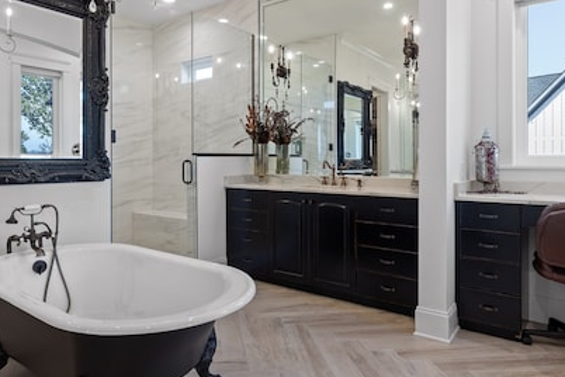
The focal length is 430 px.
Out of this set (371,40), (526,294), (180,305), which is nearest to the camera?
(180,305)

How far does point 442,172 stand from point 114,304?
2174 mm

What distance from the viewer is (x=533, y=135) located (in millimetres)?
3209

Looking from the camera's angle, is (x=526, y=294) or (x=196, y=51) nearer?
(x=526, y=294)

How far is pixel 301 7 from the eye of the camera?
418 centimetres

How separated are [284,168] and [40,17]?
8.28 ft

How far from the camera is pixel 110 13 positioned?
8.88ft

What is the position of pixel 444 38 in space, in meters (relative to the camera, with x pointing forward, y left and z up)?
(2.70, -1.02, 0.95)

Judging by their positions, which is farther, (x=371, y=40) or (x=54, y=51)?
(x=371, y=40)

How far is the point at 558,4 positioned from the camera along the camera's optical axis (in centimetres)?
307

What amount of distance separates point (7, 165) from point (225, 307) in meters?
1.79

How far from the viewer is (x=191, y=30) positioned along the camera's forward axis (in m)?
4.92

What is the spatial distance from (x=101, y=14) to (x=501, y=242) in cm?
312

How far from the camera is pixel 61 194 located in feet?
9.21

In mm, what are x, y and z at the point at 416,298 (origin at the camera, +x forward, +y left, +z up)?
(3134, -942, -776)

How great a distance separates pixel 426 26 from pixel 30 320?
2745mm

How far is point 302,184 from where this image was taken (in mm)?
4113

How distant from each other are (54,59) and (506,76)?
3.20 meters

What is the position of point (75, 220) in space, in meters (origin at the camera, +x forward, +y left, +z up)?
(2.88, 1.44, -0.22)

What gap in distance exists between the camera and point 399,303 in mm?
3215

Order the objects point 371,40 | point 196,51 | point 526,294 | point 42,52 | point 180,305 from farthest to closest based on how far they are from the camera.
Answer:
point 196,51 → point 371,40 → point 526,294 → point 42,52 → point 180,305

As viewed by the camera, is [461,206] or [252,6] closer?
[461,206]

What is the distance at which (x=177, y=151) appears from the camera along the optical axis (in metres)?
5.12
